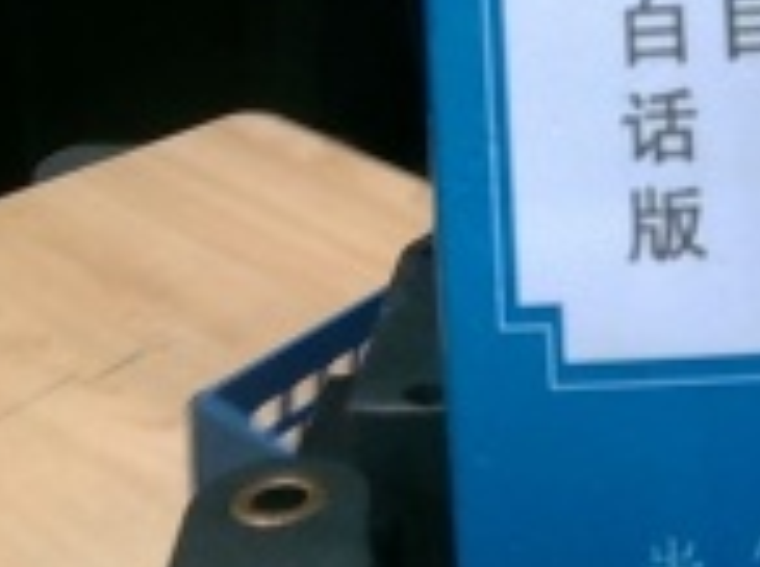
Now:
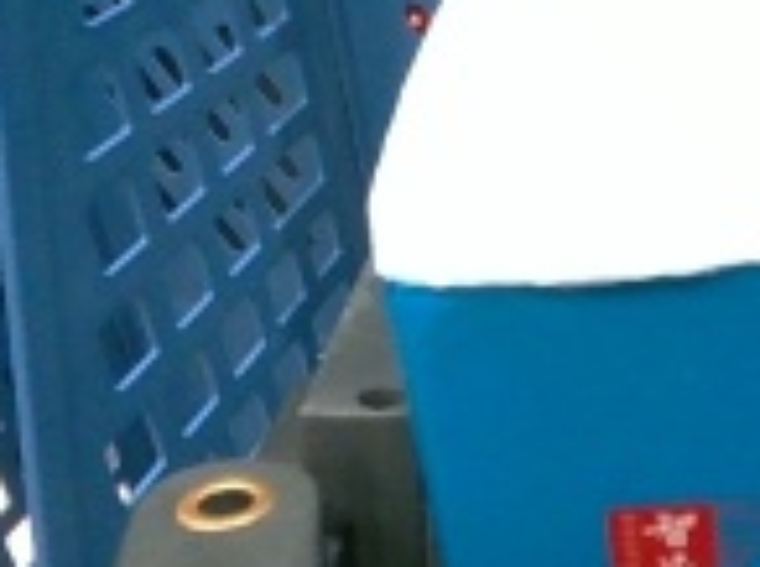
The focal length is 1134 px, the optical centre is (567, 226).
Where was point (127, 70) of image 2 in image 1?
out of view
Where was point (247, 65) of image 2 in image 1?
out of view
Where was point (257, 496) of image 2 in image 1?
on the gripper
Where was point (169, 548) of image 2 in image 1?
on the gripper
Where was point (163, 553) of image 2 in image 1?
on the gripper
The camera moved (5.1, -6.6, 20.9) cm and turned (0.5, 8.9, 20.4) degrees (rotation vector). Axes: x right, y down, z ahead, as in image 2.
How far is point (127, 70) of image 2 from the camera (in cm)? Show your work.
In image 1: out of view, so can't triangulate
Depth by eye ≈ 17.8 cm
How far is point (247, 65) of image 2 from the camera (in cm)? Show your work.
In image 1: out of view, so can't triangulate
Depth by eye ≈ 21.1 cm
